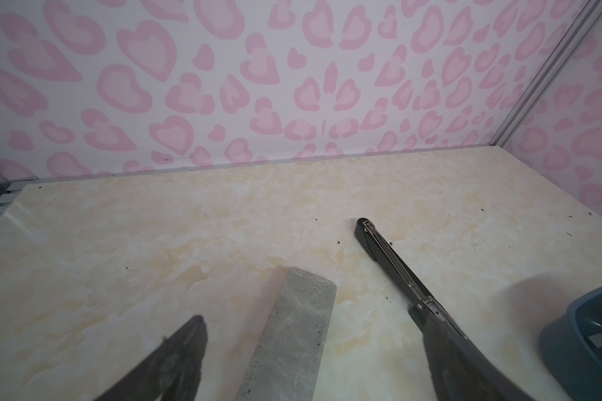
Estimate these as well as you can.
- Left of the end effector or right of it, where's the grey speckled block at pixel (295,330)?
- Left
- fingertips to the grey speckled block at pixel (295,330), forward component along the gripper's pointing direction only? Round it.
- Roughly 0.10m
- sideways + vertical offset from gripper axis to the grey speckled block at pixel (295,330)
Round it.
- Left: 0.02m / down: 0.14m
